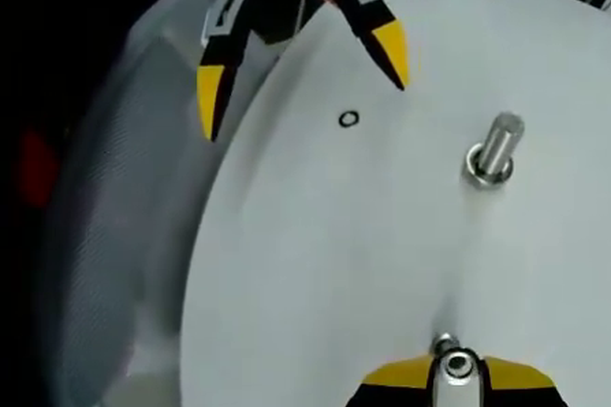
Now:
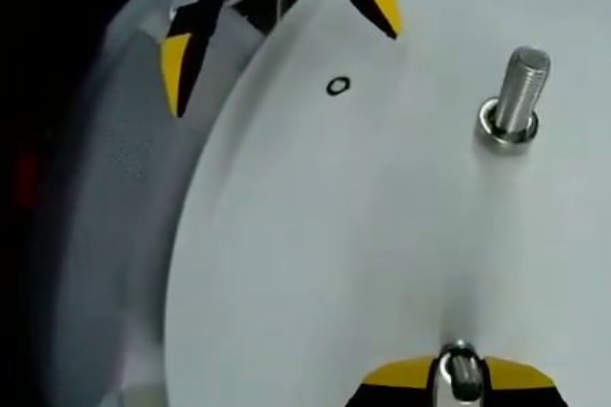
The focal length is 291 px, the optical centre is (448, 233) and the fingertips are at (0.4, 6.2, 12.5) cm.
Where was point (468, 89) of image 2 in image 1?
[459, 128]
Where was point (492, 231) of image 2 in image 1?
[473, 252]
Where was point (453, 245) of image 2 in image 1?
[442, 263]
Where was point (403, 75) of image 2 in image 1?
[406, 115]
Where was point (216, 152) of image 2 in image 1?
[235, 167]
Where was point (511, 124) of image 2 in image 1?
[491, 168]
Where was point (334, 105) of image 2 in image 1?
[344, 137]
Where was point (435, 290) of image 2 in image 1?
[428, 300]
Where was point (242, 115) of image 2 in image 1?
[259, 134]
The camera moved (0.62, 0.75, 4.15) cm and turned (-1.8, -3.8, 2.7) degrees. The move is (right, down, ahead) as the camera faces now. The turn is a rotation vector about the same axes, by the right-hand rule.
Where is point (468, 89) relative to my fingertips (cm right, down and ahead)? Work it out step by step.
Same point in image 1: (459, 128)
Lens distortion: too large to triangulate
Depth ≈ 17.7 cm
Right of the camera ≈ 1.3 cm
Down from the camera ≈ -9.6 cm
Offset = (right, down, depth) - fingertips = (1.3, -9.6, 17.7) - (0.4, 6.2, 12.5) = (0.9, -15.8, 5.2) cm
Would the fingertips close on that exact spot? no
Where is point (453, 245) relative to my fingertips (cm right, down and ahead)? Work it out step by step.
Same point in image 1: (442, 263)
Lens distortion: small
Corrected for the turn = (442, 263) rotated by (1.8, 3.8, -2.7) degrees = (462, 254)
Disparity in x = 462 - 453 = 9 px, too small to triangulate
Depth ≈ 15.0 cm
Right of the camera = (x - centre x) · depth / focal length = (453 - 448) · 15.0 / 291 = 0.3 cm
Down from the camera = (y - centre y) · depth / focal length = (245 - 233) · 15.0 / 291 = 0.6 cm
Offset = (right, down, depth) - fingertips = (0.3, 0.6, 15.0) - (0.4, 6.2, 12.5) = (-0.1, -5.6, 2.5) cm
Would the fingertips close on that exact spot? no
